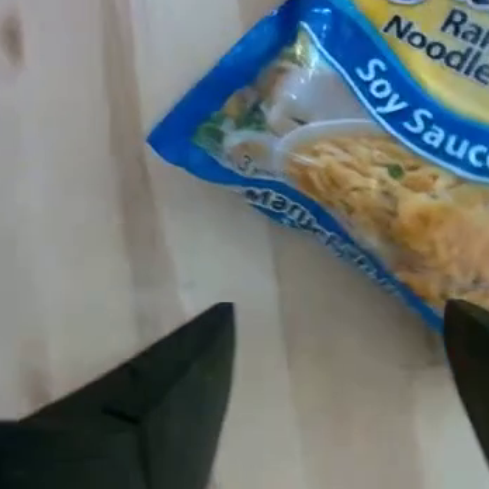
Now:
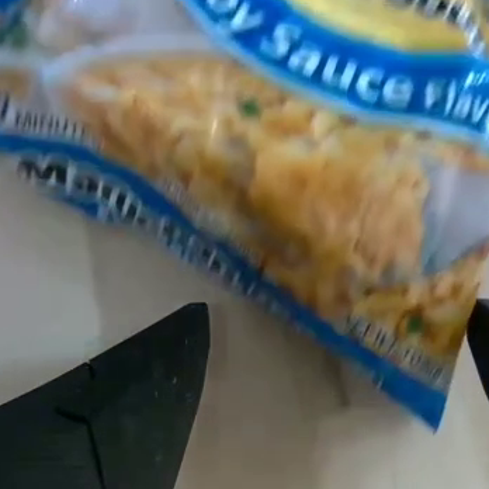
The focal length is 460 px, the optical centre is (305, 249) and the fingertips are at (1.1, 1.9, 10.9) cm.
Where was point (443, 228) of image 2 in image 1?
out of view
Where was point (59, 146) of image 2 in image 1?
[271, 185]
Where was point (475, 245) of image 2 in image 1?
out of view
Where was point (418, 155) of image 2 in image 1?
out of view
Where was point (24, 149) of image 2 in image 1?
[251, 186]
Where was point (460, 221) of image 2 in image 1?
out of view
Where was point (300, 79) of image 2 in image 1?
[429, 151]
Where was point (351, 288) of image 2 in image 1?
[450, 289]
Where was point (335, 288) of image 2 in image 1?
[439, 288]
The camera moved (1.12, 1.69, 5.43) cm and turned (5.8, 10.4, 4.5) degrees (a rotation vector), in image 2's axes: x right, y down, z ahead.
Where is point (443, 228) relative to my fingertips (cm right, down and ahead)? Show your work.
Match in image 1: out of view, so can't triangulate
Depth by eye ~ 9.8 cm
Right of the camera = (x - centre x) * depth / focal length = (443 - 305) * 9.8 / 460 = 2.9 cm
Down from the camera = (y - centre y) * depth / focal length = (228 - 249) * 9.8 / 460 = -0.4 cm
From the fingertips = (right, down, depth) - fingertips = (2.9, -0.4, 9.8) - (1.1, 1.9, 10.9) = (1.8, -2.3, -1.1) cm
Between the fingers? no
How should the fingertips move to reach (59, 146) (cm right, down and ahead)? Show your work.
Match in image 1: (271, 185)
Lens distortion: small
Without the rotation = (271, 185) rotated by (-5.8, -10.4, -4.5) degrees = (182, 237)
Parallax in x = 182 - 59 = 123 px
Pixels from centre = 182 - 305 = -123 px
Depth = (focal length * move right - pixels from centre * move ahead) / parallax = (460 * 1.12 - (-123) * 5.43) / 123 = (515.2 - (-667.89)) / 123 = 1183.09 / 123 = 9.6 cm
Right of the camera = (x - centre x) * depth / focal length = (59 - 305) * 9.6 / 460 = -5.1 cm
Down from the camera = (y - centre y) * depth / focal length = (146 - 249) * 9.6 / 460 = -2.1 cm
From the fingertips = (right, down, depth) - fingertips = (-5.1, -2.1, 9.6) - (1.1, 1.9, 10.9) = (-6.2, -4.0, -1.3) cm
Between the fingers? no
